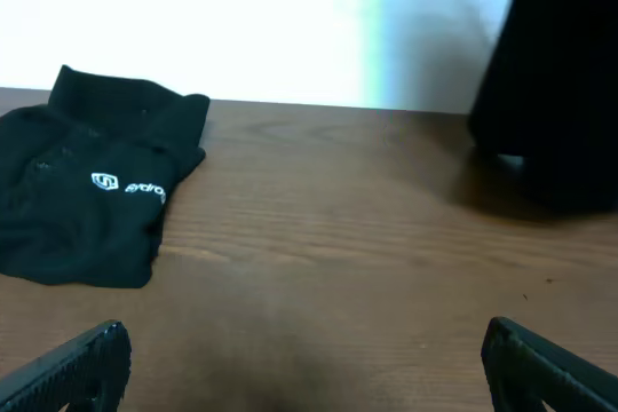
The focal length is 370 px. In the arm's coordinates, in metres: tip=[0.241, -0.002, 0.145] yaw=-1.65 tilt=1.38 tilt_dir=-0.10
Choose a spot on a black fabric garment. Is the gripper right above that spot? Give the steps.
Black fabric garment: at (53, 184)
Spot straight below the gripper: below the picture
Offset right in the picture ≈ -0.205 m
Offset up in the picture ≈ 0.212 m
Picture right, in the arm's axes = (cos(yaw), sin(yaw)) = (cos(-1.65), sin(-1.65)) = (-0.079, -0.997)
Picture up, in the arm's axes = (-sin(yaw), cos(yaw)) = (0.997, -0.079)
Move = offset right × picture right + offset up × picture up = -0.205 × (-0.079, -0.997) + 0.212 × (0.997, -0.079) = (0.228, 0.188) m
Target = tip + move = (0.241, -0.002) + (0.228, 0.188) = (0.469, 0.186) m
Distance to move = √(0.228² + 0.188²) = 0.296 m
Lined up (within 0.02 m)? 0.296 ≥ 0.02, so no
